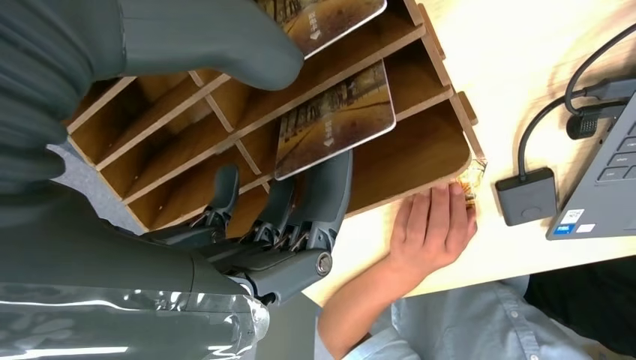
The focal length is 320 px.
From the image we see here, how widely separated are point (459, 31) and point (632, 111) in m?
0.163

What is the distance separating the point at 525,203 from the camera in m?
0.335

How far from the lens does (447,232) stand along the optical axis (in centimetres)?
34.3

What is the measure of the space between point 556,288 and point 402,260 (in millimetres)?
432

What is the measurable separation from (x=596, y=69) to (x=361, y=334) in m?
0.418

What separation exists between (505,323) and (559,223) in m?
0.260

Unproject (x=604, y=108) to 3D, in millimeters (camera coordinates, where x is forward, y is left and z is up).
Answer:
(268, -241, 64)

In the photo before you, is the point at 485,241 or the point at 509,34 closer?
the point at 509,34

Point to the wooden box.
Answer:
[421,160]

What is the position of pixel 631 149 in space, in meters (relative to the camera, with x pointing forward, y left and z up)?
(0.293, -0.288, 0.032)

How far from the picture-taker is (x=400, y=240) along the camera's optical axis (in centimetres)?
37.0

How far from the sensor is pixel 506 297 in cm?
57.6

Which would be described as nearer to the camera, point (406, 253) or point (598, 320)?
point (406, 253)

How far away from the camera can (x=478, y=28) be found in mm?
251

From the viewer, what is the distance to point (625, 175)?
12.32 inches

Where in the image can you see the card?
(334, 120)

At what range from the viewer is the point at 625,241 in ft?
1.271

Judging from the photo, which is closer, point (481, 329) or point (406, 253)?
point (406, 253)

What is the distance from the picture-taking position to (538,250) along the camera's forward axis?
410 mm
